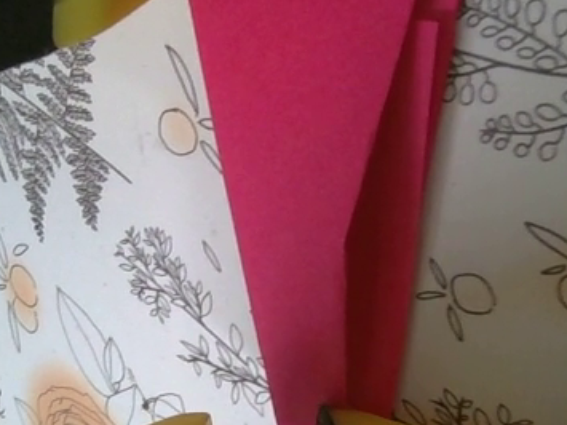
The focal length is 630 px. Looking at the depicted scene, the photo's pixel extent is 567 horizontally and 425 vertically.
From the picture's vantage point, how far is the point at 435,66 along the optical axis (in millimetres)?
74

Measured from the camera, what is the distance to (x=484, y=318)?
0.081 m

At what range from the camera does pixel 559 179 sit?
0.233ft

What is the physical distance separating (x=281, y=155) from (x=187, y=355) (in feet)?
0.155

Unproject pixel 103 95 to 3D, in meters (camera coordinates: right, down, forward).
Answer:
(-0.032, -0.021, 0.110)

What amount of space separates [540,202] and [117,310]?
85 millimetres

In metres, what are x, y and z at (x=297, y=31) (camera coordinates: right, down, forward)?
(0.002, -0.024, 0.082)

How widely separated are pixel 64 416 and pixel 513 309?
11.4 cm

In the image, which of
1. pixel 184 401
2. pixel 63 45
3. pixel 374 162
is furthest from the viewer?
pixel 184 401

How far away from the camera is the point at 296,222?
0.299 ft

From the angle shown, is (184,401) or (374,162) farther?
(184,401)

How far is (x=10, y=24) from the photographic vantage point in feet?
0.178

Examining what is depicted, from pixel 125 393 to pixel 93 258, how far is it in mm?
30

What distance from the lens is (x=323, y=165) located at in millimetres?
86

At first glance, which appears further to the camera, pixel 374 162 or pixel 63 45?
pixel 374 162

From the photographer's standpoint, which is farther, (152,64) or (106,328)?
(106,328)

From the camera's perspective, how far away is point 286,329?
0.098 meters

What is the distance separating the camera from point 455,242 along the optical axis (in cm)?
8.0

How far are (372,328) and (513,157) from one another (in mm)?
31

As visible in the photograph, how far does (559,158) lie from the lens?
0.231ft

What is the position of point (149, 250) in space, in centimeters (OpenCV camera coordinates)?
(-2.5, 0.7, 11.4)

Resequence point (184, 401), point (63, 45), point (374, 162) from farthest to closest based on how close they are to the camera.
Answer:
point (184, 401) > point (374, 162) > point (63, 45)
